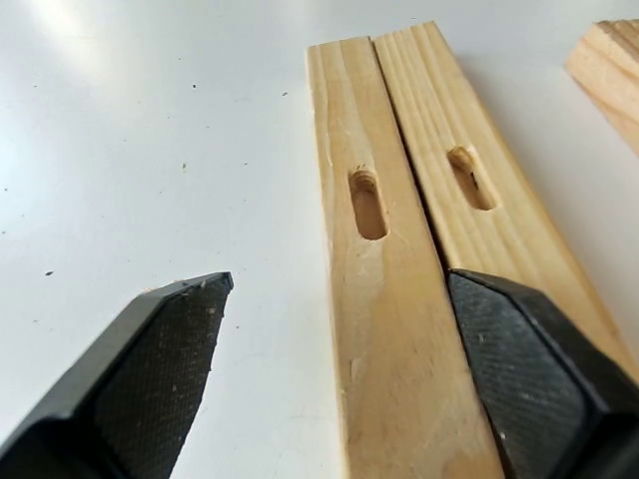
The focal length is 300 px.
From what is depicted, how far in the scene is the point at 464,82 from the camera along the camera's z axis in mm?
132

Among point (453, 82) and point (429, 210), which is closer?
point (429, 210)

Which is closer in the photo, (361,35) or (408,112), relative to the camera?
(408,112)

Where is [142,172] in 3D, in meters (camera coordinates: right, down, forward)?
(-0.089, -0.042, 0.144)

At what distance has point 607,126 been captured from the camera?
142mm

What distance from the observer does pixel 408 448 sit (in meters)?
0.07

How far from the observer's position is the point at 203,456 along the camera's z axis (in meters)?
0.09

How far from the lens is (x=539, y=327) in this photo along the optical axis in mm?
61

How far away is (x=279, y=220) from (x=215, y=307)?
50 millimetres

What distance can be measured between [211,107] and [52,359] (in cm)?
13.5

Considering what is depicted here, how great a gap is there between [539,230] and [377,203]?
2.09 inches

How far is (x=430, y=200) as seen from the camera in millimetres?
108

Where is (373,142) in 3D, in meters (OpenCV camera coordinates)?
(0.018, -0.047, 0.122)

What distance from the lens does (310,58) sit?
0.15m

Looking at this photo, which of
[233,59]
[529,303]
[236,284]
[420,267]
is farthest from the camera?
[233,59]

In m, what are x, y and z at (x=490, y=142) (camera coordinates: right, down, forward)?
(0.060, -0.044, 0.115)

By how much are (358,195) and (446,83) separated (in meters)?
0.07

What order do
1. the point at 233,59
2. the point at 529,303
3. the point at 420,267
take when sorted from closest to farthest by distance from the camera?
the point at 529,303, the point at 420,267, the point at 233,59

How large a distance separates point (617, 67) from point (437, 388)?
16.9cm

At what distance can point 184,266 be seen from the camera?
11.8 centimetres

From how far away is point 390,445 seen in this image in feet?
0.24

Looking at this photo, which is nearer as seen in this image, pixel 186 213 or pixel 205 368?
pixel 205 368

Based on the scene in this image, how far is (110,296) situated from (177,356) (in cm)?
6.4
